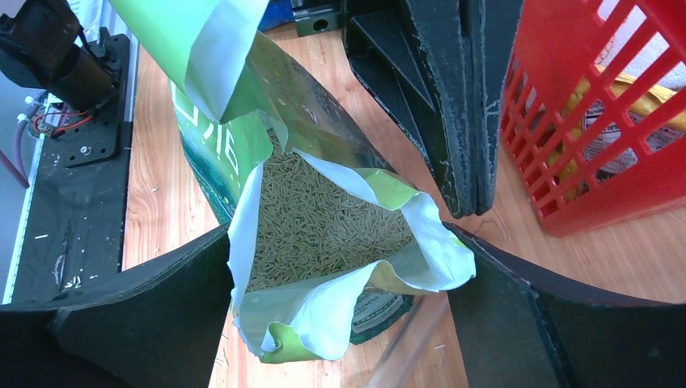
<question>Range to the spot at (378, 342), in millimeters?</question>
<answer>297</answer>
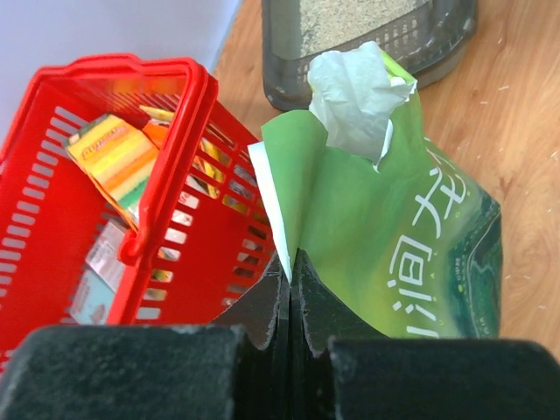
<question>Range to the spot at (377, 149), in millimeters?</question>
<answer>182</answer>
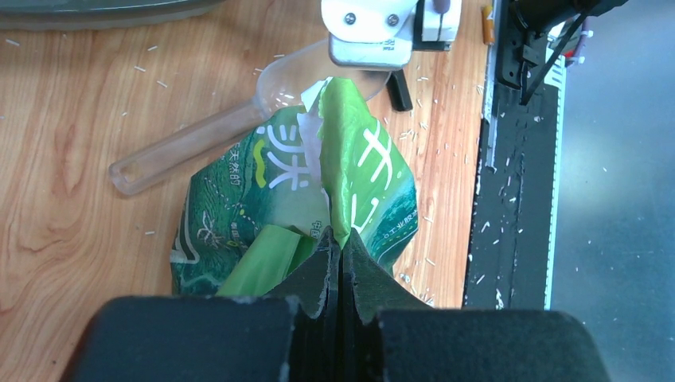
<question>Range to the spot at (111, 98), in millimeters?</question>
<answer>250</answer>
